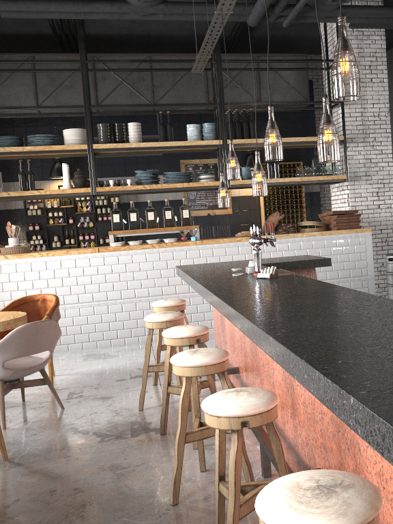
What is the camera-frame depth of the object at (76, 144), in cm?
864.6
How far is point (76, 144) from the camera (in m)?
8.623
